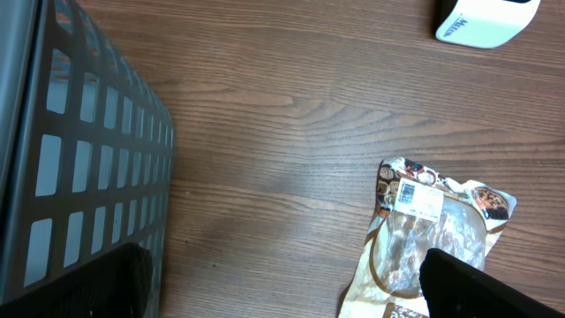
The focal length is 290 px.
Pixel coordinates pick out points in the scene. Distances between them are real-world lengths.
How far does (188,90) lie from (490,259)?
1.434 feet

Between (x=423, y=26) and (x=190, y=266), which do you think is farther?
(x=423, y=26)

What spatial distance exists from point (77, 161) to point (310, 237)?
272 mm

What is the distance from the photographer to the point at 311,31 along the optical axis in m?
0.369

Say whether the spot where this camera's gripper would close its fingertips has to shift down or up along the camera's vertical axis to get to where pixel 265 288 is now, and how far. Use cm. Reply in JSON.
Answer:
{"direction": "down", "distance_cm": 12.2}

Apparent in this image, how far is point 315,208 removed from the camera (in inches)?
14.01

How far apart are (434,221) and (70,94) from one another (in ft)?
1.145

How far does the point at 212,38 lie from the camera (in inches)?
14.31

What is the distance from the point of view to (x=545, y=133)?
373 millimetres

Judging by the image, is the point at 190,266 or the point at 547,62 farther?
the point at 547,62

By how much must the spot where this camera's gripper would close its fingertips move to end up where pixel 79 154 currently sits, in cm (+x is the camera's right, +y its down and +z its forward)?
(-9.7, -3.7, 4.1)

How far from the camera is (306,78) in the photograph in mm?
365

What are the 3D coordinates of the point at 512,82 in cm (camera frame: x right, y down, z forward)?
(30.2, -10.3, 37.6)

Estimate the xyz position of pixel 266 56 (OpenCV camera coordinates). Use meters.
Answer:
(-0.023, -0.131, 0.365)

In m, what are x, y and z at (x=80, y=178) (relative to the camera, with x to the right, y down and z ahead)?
(-0.100, 0.009, 0.140)

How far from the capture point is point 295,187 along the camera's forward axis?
0.356 metres

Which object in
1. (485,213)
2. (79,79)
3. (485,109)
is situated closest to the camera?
(79,79)

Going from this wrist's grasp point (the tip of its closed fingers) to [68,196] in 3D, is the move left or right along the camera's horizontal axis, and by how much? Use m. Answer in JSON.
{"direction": "left", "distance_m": 0.098}

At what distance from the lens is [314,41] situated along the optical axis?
1.209 ft

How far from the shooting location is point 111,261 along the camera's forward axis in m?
0.079

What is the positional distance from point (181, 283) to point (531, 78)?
52.3 centimetres

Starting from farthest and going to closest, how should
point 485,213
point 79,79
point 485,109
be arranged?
point 485,109, point 485,213, point 79,79

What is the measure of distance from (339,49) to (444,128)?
0.170 metres

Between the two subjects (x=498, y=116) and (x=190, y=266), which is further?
(x=498, y=116)

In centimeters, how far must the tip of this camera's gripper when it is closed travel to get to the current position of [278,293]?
28.4

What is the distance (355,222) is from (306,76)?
0.635 feet

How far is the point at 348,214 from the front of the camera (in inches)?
14.06
